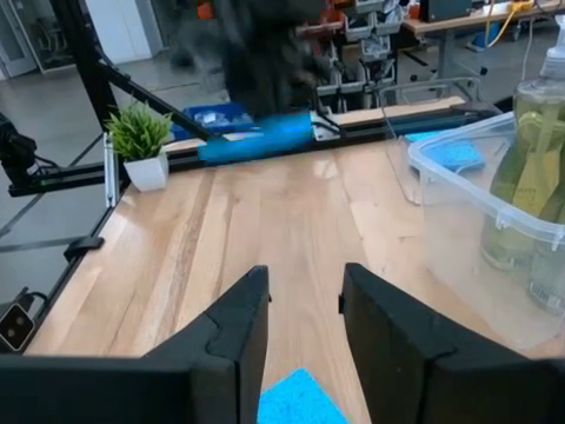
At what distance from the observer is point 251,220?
59.7 centimetres

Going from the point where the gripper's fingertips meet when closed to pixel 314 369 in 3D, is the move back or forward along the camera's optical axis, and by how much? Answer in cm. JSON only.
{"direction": "forward", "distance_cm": 25.6}

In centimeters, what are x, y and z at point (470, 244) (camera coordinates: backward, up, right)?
(-36.4, -3.1, 17.7)

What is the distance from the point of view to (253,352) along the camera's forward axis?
7.4 centimetres

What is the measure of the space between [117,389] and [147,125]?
70.8cm

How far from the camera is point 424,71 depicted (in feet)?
12.273

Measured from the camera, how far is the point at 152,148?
0.689m

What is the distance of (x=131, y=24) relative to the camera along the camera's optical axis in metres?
5.573

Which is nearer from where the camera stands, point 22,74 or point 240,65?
point 240,65

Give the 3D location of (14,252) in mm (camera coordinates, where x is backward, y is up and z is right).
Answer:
(-2183, -244, -1610)

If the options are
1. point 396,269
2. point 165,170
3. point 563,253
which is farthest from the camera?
point 165,170

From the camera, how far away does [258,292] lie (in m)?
0.085

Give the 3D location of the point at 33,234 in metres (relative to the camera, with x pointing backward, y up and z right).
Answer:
(-2.327, -0.147, -1.589)

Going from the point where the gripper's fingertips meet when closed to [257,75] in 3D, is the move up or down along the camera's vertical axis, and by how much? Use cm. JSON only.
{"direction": "up", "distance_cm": 14.7}

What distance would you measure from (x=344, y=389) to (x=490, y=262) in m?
0.174

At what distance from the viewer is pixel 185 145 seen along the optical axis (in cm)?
85.4

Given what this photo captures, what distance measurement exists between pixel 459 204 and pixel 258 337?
319 mm

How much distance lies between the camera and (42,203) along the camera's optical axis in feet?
8.877

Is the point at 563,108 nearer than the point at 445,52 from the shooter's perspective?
Yes

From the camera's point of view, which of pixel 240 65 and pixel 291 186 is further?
pixel 291 186

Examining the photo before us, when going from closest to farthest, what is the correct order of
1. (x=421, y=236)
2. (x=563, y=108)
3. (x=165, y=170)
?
1. (x=563, y=108)
2. (x=421, y=236)
3. (x=165, y=170)

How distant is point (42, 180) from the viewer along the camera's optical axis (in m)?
0.807

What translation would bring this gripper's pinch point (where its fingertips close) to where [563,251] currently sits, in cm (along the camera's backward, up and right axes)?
(-17.0, -1.0, 19.6)

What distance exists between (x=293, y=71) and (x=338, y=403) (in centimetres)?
31.6

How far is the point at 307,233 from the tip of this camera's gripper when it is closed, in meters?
0.438

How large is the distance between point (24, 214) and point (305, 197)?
106.26 inches

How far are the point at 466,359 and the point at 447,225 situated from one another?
35.3cm
